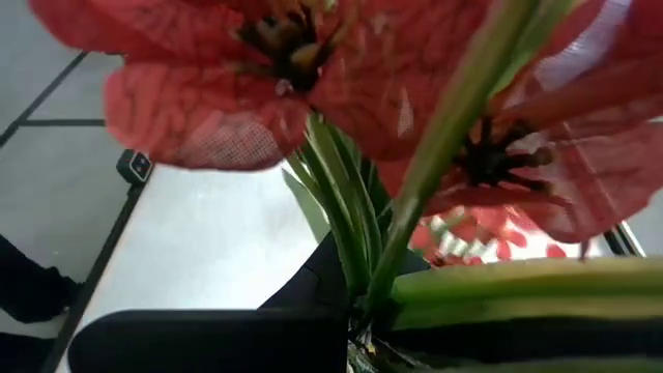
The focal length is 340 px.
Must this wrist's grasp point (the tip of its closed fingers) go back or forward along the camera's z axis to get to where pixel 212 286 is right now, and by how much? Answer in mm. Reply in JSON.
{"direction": "forward", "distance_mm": 358}

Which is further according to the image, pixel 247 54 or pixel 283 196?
pixel 283 196

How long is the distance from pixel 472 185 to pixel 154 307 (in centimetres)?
48.9

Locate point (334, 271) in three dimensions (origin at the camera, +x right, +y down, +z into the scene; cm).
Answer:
(0.1, 1.8, 7.1)

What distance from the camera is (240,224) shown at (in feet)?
1.723

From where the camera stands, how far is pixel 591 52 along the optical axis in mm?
72

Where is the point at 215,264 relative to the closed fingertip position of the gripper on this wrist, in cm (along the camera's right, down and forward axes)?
(-17.7, 9.6, 37.7)

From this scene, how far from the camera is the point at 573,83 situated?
75 mm

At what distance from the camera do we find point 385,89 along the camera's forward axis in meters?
0.073

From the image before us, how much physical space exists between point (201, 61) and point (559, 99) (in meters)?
0.082

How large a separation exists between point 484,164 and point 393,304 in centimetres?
4.0

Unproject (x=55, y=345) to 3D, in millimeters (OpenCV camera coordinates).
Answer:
(-354, 205, 426)

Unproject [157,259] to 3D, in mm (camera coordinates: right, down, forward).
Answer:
(-256, 109, 493)

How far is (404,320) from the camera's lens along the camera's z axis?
6.5 centimetres

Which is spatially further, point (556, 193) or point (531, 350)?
point (556, 193)

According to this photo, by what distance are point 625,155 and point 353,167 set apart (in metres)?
0.064

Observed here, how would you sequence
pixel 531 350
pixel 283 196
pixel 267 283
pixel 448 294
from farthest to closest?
pixel 283 196 → pixel 267 283 → pixel 448 294 → pixel 531 350

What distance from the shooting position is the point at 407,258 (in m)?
0.078

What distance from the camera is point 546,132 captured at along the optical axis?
7.9cm

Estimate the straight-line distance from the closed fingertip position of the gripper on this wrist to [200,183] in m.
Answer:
0.522

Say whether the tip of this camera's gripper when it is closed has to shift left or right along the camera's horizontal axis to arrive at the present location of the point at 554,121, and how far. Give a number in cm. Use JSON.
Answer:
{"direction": "right", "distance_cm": 4.2}

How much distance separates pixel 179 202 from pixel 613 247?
0.666 meters

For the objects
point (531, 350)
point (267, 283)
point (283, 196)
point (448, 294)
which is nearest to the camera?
point (531, 350)

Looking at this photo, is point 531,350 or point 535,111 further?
point 535,111

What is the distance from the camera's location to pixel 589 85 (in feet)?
0.243

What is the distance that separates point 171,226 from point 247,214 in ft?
0.391

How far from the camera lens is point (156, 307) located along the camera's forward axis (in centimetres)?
45.1
